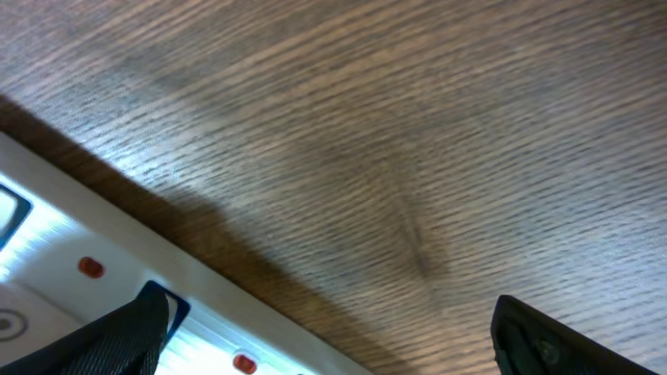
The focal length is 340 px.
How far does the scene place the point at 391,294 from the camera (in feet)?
0.384

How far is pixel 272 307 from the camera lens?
0.399 ft

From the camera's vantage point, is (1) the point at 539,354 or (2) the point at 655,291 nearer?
(1) the point at 539,354

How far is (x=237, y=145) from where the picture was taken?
0.108 m

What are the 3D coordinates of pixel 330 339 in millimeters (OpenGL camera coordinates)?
(0, -56, -123)

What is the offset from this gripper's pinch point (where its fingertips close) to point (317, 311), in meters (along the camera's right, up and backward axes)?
(-0.004, -0.010, -0.026)

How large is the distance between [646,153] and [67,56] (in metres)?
0.181

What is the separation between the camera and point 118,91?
10.7cm

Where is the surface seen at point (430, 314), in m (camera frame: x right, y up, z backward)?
(0.035, -0.045, -0.118)

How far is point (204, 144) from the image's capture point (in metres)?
0.109

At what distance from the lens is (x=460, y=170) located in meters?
0.105

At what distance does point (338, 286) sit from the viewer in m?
0.118

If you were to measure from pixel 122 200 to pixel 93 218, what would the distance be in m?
0.015

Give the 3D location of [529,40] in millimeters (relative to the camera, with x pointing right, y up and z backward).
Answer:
(57, 42, -95)

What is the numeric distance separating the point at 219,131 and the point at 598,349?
108 mm

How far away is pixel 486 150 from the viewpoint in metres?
0.103

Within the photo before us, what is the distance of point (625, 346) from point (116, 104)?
18.9 cm

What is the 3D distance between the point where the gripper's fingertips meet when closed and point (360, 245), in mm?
26

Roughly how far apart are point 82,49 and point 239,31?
0.051m

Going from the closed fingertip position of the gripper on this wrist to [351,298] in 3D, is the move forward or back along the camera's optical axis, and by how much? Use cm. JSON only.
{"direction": "forward", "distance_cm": 2.4}

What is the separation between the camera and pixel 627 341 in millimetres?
115

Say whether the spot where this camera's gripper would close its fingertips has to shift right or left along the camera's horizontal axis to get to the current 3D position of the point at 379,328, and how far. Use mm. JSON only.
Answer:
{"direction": "right", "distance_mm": 18}

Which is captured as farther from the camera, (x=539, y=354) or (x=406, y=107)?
(x=406, y=107)

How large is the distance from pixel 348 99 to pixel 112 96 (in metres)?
0.076
